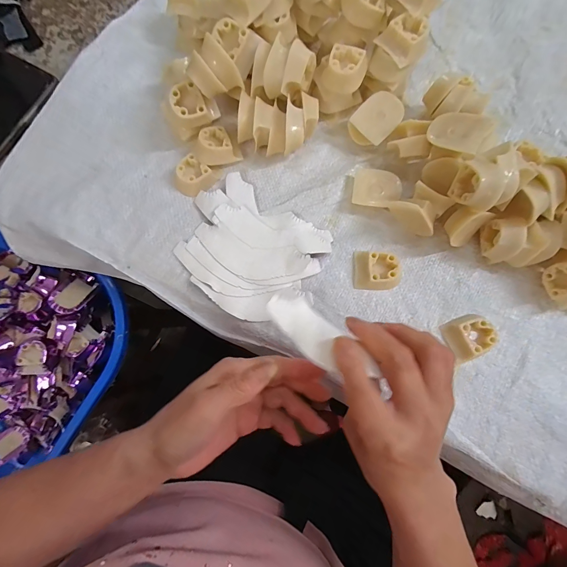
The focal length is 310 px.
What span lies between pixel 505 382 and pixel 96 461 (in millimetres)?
346

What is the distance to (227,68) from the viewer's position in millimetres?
277

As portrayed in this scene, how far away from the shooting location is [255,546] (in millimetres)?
257

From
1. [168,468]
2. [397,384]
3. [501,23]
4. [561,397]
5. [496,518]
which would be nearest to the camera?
[397,384]

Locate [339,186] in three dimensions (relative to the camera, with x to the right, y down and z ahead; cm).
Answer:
(5.7, -10.0, 32.2)

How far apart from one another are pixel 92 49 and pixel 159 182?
162 mm

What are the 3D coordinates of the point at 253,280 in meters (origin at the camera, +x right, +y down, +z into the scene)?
(-0.029, -0.003, 0.304)

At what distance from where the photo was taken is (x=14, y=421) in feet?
1.554

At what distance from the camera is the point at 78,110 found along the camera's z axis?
327 mm

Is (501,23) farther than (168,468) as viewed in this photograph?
Yes

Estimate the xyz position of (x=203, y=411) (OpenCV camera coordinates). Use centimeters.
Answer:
(-5.1, 8.1, 20.0)

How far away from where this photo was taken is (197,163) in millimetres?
320

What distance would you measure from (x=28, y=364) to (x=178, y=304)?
235 mm

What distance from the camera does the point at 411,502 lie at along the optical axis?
213mm

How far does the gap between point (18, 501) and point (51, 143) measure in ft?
1.054

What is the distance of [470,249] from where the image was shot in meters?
0.312

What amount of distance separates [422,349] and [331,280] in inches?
5.09

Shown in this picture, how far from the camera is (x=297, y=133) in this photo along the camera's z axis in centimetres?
29.3

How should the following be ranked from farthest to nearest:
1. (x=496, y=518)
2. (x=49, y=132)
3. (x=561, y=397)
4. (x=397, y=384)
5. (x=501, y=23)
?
(x=496, y=518) > (x=501, y=23) > (x=49, y=132) > (x=561, y=397) > (x=397, y=384)

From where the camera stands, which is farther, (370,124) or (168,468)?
(370,124)

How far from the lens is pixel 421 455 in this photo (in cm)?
18.6

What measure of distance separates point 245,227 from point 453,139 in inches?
8.00

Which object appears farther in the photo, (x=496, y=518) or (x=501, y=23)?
(x=496, y=518)
